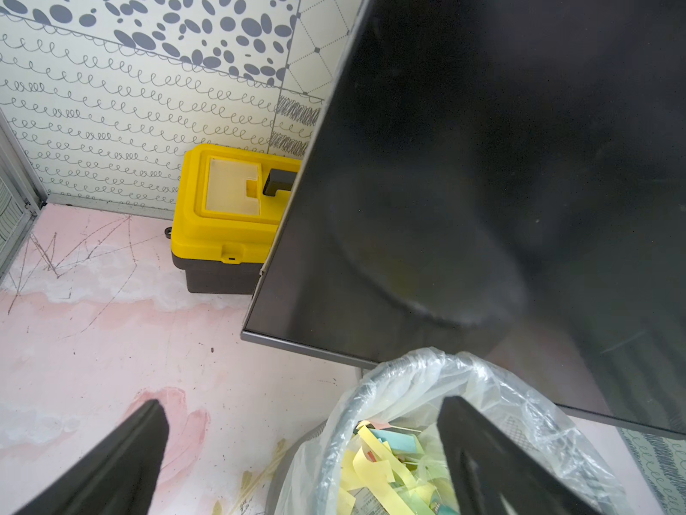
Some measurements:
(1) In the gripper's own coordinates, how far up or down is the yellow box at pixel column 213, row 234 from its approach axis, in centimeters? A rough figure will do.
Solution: Move 6 centimeters down.
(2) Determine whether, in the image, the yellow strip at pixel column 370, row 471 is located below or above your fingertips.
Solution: The yellow strip at pixel column 370, row 471 appears below the fingertips in the image.
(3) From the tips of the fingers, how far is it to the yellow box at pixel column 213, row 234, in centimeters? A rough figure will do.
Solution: It's 30 centimeters.
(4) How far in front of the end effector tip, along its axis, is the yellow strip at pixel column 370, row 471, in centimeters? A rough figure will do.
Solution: 11 centimeters forward.
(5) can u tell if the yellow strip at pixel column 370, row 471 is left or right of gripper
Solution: Right!
